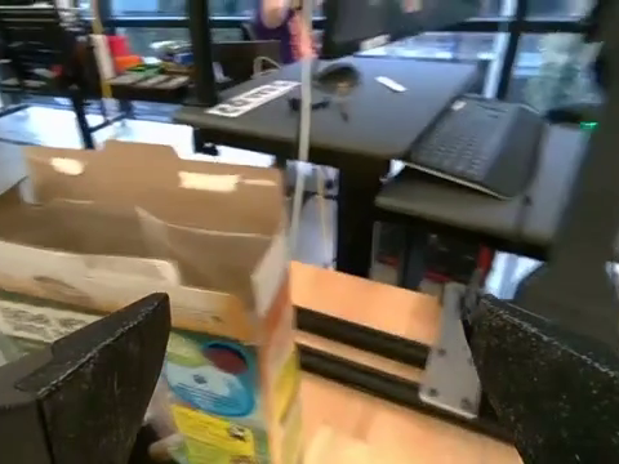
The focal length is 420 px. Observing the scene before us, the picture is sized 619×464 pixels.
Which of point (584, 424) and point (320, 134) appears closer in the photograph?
point (584, 424)

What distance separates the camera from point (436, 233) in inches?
24.09

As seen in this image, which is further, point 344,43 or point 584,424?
point 344,43

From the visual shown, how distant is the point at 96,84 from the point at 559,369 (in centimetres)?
216.5

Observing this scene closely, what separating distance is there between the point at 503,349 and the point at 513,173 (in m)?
0.624

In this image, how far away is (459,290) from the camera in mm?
519

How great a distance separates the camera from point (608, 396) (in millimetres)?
68

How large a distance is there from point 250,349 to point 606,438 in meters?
0.109

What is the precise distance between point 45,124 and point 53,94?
2.120 meters

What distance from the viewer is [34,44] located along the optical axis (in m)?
1.800

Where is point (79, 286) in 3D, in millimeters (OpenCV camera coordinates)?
(-87, 21, 150)

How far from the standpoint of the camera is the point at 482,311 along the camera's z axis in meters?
0.100

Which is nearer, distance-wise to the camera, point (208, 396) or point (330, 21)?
point (208, 396)

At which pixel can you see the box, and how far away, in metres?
(181, 297), 0.140 metres

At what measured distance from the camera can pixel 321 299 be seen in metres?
0.528

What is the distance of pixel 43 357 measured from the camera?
6.6 cm

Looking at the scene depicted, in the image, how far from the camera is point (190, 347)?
0.528 feet

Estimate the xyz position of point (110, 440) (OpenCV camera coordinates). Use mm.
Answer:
(-37, 39, 75)
